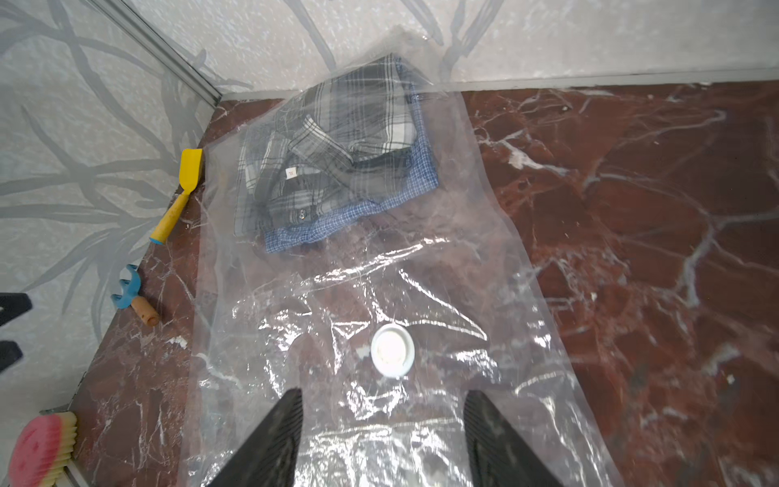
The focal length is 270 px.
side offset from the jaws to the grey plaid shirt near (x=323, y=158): left 0.093 m
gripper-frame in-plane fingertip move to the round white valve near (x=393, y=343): right 0.012 m, down 0.157 m
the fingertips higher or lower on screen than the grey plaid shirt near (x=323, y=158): lower
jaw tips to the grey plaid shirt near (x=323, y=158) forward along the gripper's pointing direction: 0.360 m
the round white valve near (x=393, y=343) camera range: 0.327 m
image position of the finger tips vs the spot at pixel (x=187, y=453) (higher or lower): higher
